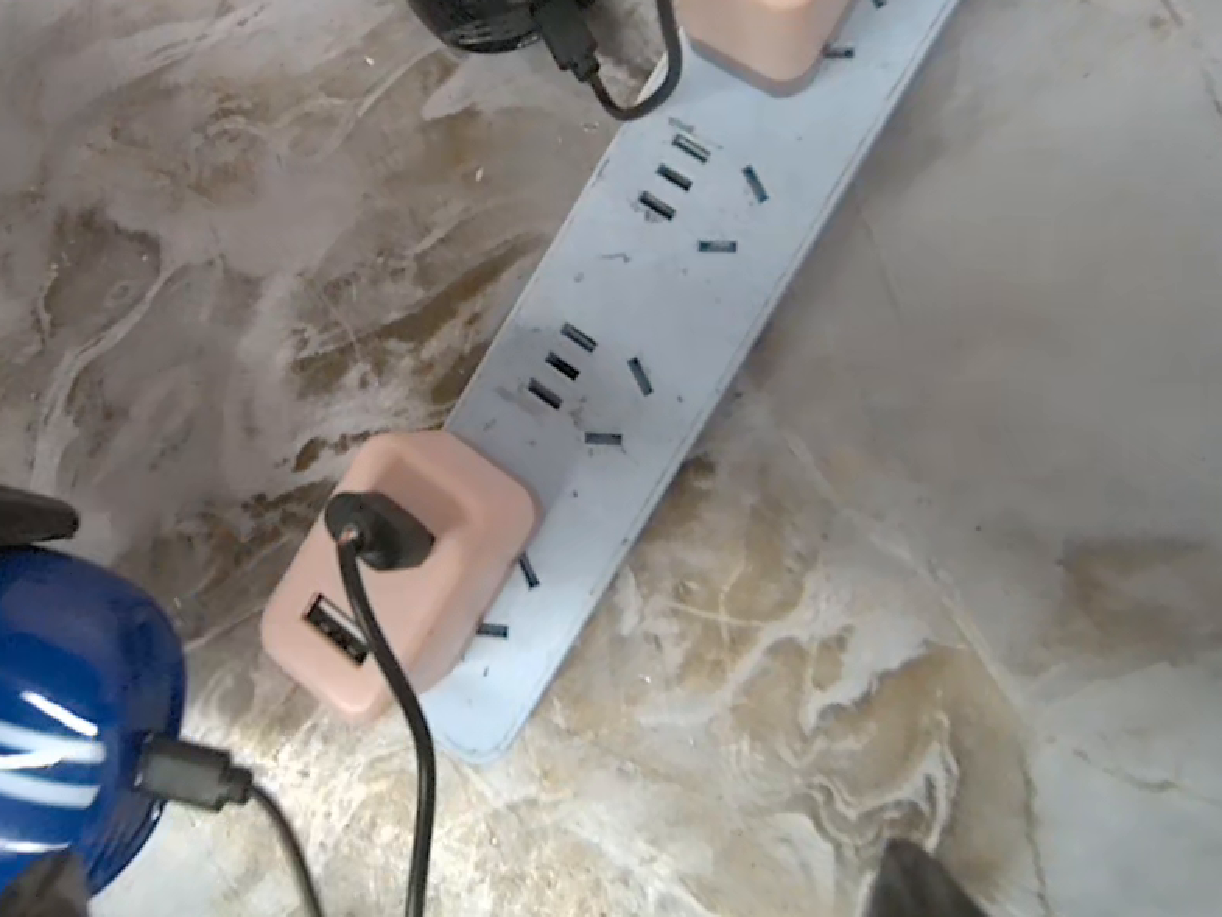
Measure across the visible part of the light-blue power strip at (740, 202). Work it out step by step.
Actual span ≈ 4.3 cm
Opposite edges: (620, 130), (811, 245)
Span in pixels = √((811 − 620)² + (245 − 130)²) = 223 px
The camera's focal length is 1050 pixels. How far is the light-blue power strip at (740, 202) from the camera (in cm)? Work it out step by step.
Distance = focal length × actual span ÷ span in pixels = 1050 × 4.3 ÷ 223 = 20.2 cm
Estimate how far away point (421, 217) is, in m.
0.251
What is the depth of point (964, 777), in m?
0.205
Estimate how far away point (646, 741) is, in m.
0.221
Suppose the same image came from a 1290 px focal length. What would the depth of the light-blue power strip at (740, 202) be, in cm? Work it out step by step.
Distance = focal length × actual span ÷ span in pixels = 1290 × 4.3 ÷ 223 = 24.9 cm
